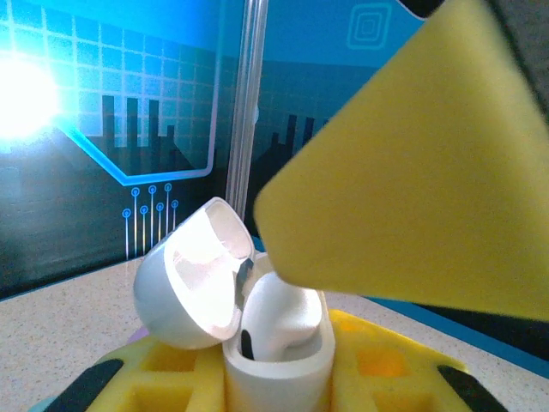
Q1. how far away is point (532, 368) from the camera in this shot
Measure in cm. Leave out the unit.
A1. 50.6

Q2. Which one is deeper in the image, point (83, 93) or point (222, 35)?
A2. point (222, 35)

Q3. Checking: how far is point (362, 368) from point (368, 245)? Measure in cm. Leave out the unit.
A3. 3.9

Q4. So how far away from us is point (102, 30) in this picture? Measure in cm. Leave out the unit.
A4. 50.8

